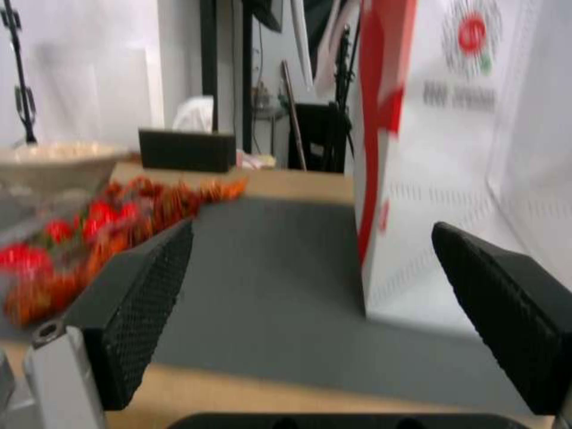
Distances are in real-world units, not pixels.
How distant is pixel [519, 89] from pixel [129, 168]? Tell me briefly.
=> Roughly 80.7cm.
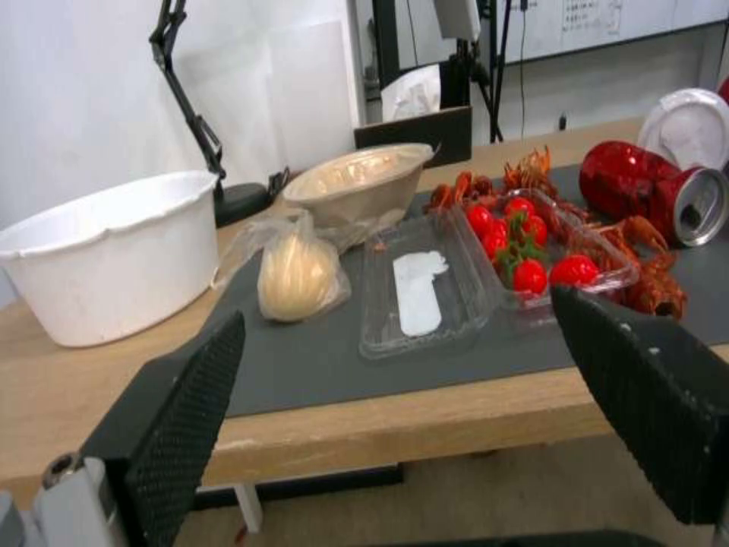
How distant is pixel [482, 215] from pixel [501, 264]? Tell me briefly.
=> Roughly 8.1cm.
